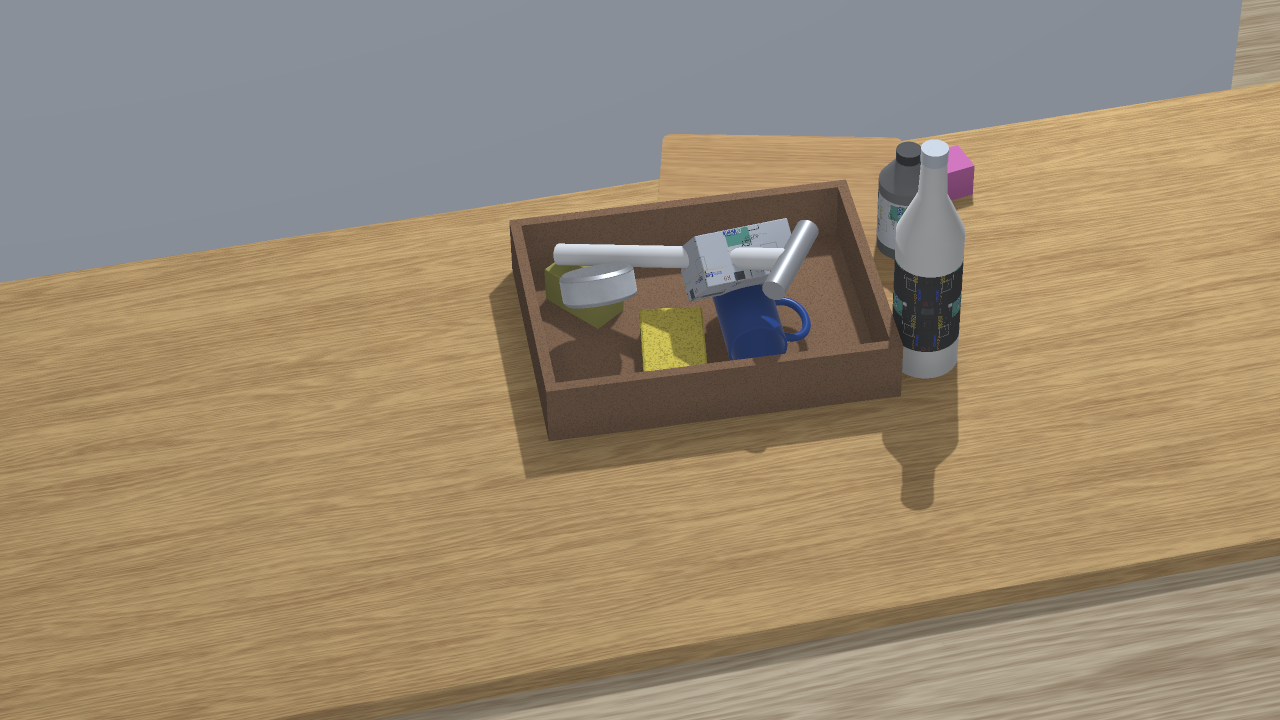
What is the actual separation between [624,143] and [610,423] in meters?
0.846

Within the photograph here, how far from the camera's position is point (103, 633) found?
131.99 inches

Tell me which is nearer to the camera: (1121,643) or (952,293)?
(952,293)

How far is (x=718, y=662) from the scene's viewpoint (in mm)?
4556

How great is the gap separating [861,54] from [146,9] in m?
0.964

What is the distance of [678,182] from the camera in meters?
3.888

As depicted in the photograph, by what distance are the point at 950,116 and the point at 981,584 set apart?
118.2 cm

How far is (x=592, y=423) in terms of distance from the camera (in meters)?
3.546

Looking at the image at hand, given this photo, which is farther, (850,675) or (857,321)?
(850,675)

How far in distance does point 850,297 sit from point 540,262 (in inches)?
14.40

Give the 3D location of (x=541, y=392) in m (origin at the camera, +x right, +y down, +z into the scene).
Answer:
(-0.110, 0.036, 3.569)

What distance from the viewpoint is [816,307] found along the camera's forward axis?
370.7 centimetres

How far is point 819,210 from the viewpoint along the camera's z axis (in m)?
3.776

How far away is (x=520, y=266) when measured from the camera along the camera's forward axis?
366.1 cm

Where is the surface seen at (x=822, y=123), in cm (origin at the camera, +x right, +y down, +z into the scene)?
(24.9, -32.3, 437.0)

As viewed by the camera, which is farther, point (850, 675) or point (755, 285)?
point (850, 675)

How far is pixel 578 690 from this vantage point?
4522 mm
